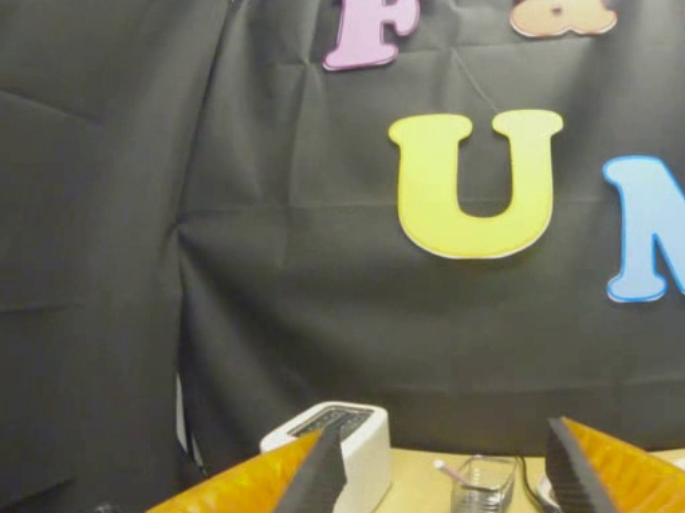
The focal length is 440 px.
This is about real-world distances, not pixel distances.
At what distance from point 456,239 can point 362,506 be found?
580mm

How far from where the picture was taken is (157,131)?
3.049 feet

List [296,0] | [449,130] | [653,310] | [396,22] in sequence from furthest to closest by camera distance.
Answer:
[296,0]
[396,22]
[449,130]
[653,310]

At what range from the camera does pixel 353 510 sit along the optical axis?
52.5 centimetres

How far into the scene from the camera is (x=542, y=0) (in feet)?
2.652

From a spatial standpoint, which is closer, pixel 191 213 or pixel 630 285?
pixel 630 285

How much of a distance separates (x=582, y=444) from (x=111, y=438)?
2.967 feet

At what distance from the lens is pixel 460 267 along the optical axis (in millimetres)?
814

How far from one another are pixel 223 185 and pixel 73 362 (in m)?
0.573

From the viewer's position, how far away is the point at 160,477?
0.791m

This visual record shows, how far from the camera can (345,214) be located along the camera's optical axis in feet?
2.980

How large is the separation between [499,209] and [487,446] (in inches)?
22.13

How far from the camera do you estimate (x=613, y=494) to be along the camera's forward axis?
0.079 meters

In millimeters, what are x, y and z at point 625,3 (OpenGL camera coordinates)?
(669, 737, -717)

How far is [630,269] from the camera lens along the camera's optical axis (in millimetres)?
691

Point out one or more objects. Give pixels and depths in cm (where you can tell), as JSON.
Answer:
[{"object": "white toaster", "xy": [367, 472], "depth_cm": 58.1}, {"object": "wire basket", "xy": [480, 492]}]

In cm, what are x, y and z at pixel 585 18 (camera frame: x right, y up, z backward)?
(55.3, 66.5, -75.8)
